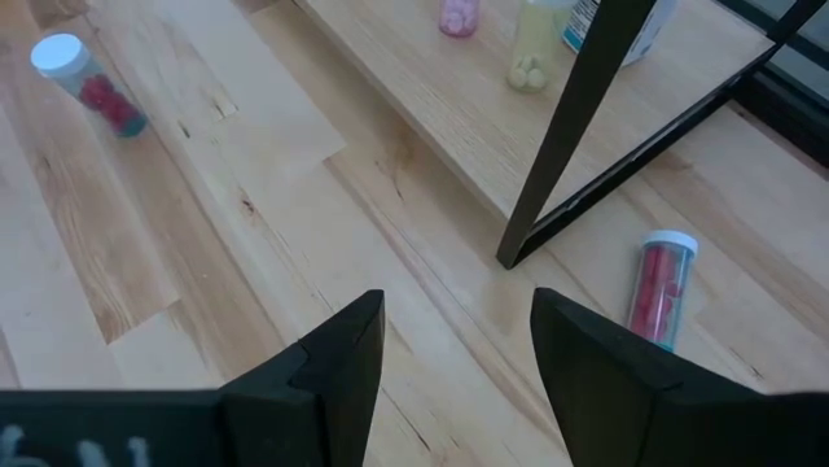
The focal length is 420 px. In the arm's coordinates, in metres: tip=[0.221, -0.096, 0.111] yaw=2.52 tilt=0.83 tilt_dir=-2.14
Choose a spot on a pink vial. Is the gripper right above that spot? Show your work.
Pink vial: pixel (658, 288)
Spot straight below the gripper: (453, 376)
Offset right in the image ≈ 0.108 m
Offset up in the image ≈ 0.042 m
Image right, in the arm's axes = (cos(yaw), sin(yaw)) = (cos(2.52), sin(2.52)) = (-0.813, 0.582)
Image up, in the arm's axes = (-sin(yaw), cos(yaw)) = (-0.582, -0.813)
Move = offset right × image right + offset up × image up = 0.108 × (-0.813, 0.582) + 0.042 × (-0.582, -0.813) = (-0.112, 0.029) m
New position = tip + move = (0.221, -0.096) + (-0.112, 0.029) = (0.109, -0.067) m
Length of the move = √((-0.112)² + 0.029²) = 0.116 m
Lined up (within 0.02 m)? 0.116 ≥ 0.02, so no
